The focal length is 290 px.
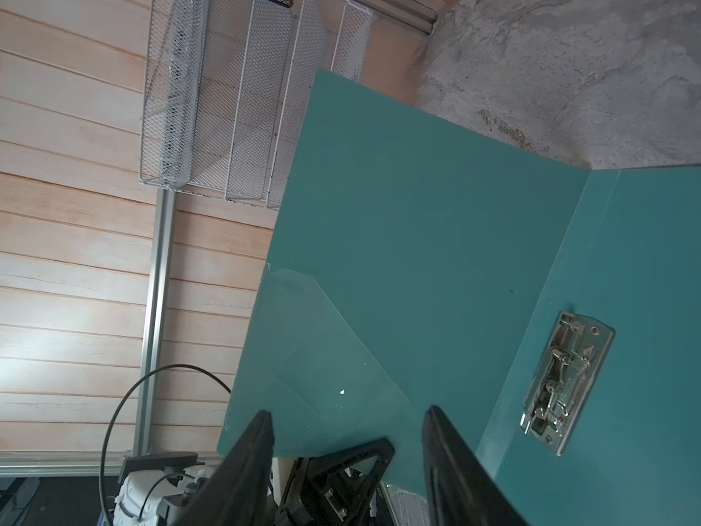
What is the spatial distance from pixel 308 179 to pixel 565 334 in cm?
23.2

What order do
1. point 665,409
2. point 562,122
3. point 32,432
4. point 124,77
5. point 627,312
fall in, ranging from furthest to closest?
1. point 32,432
2. point 124,77
3. point 562,122
4. point 627,312
5. point 665,409

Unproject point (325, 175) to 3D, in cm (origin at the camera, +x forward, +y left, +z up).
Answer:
(21.1, 1.9, 6.0)

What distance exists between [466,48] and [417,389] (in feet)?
1.467

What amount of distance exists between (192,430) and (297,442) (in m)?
0.619

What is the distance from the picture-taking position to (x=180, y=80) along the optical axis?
1.514 ft

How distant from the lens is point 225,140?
55.0 centimetres

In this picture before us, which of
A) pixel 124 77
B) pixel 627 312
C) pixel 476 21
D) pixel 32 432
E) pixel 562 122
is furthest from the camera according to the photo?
pixel 32 432

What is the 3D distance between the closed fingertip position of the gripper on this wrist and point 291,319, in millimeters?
145

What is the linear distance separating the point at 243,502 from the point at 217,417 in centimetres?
79.8

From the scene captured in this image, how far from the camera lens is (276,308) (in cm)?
22.9

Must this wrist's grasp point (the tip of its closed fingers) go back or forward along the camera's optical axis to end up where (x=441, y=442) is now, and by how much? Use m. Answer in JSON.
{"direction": "back", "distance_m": 0.018}

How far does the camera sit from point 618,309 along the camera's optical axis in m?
0.211

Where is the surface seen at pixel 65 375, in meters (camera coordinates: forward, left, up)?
(0.613, 0.612, -0.226)

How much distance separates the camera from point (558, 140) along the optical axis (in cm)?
27.4

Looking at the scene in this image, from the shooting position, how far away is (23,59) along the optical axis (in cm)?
46.4

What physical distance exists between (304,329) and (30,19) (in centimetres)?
67.8

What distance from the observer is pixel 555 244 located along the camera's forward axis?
25.5 centimetres

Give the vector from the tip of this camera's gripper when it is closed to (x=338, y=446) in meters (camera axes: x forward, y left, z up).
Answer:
(0.180, 0.007, -0.110)

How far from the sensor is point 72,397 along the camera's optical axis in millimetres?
628

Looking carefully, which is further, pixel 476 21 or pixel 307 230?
pixel 476 21

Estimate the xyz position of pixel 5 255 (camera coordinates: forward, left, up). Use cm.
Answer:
(53.1, 65.1, 1.3)

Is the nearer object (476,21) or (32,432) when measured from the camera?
(476,21)

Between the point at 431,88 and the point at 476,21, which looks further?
the point at 431,88

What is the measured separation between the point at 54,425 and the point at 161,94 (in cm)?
71.6

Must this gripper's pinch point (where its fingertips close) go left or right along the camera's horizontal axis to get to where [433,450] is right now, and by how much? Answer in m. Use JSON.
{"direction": "right", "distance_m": 0.027}

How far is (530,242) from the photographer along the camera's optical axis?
0.825ft
